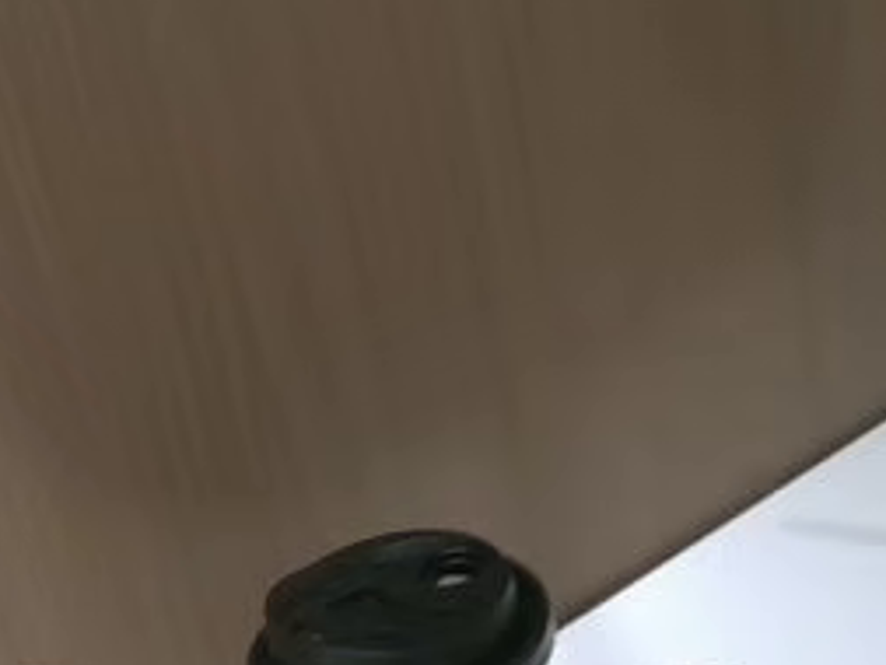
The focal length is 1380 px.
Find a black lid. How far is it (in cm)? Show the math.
Pixel: (400, 628)
Edges: (257, 637), (548, 637)
Apparent size = 548 - 257 = 291 px
True size ≈ 8.1 cm
Depth = focal length × true size / apparent size = 1380 × 8.1 / 291 = 38.4 cm
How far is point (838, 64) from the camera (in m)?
0.596
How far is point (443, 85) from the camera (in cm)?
48.0
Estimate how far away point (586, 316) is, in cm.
54.0
